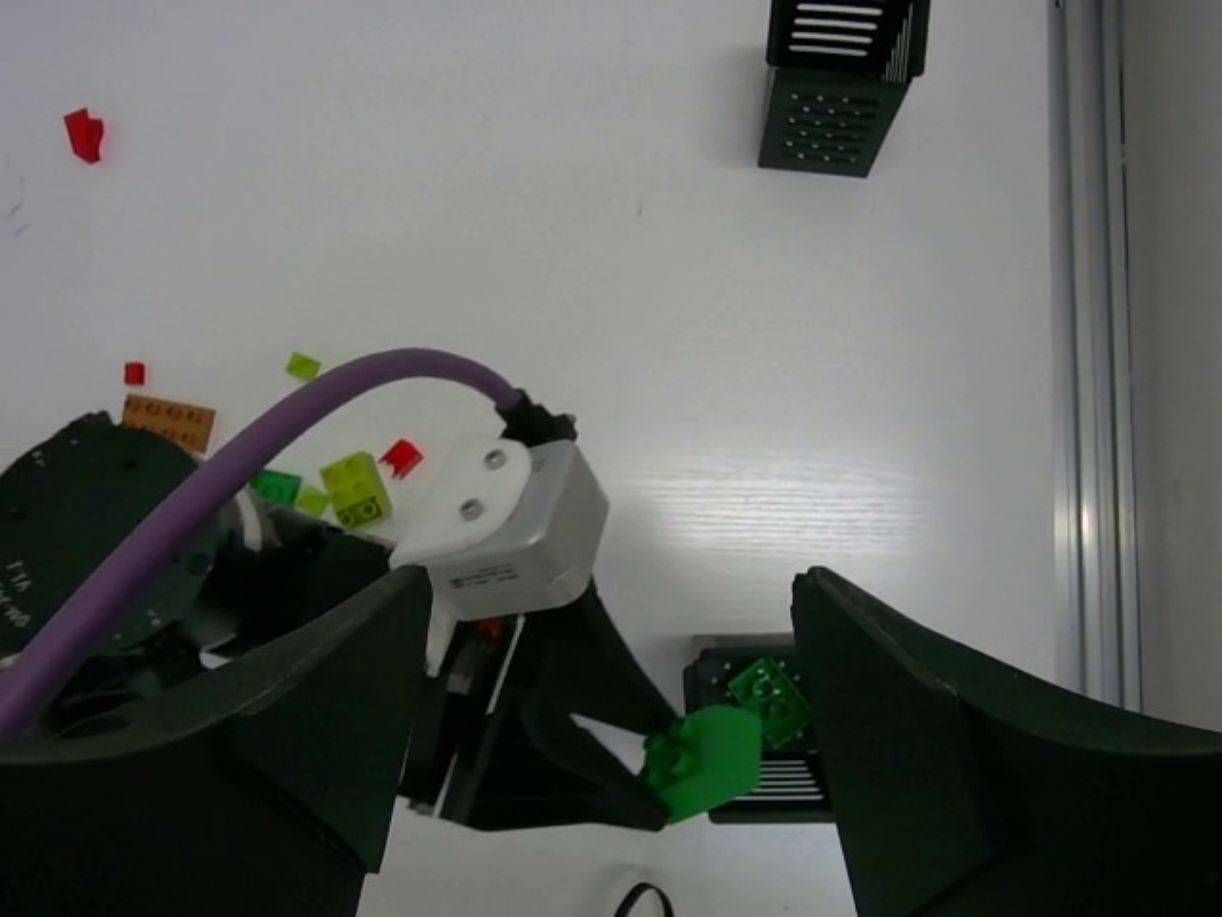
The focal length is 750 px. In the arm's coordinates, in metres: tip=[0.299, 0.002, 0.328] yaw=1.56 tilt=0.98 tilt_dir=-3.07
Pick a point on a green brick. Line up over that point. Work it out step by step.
Green brick: at (354, 486)
Spot straight below the gripper: (677, 566)
Gap right in the picture ≈ -0.214 m
Gap up in the picture ≈ 0.054 m
Picture right, in the arm's axes = (cos(yaw), sin(yaw)) = (cos(1.56), sin(1.56)) = (0.011, 1.000)
Picture up, in the arm's axes = (-sin(yaw), cos(yaw)) = (-1.000, 0.011)
Move = gap right × picture right + gap up × picture up = -0.214 × (0.011, 1.000) + 0.054 × (-1.000, 0.011) = (-0.056, -0.213) m
Goal = tip + move = (0.299, 0.002) + (-0.056, -0.213) = (0.243, -0.211) m
Distance to move = √((-0.056)² + (-0.213)²) = 0.220 m
Lined up to begin with (within 0.02 m)? 0.220 ≥ 0.02, so no
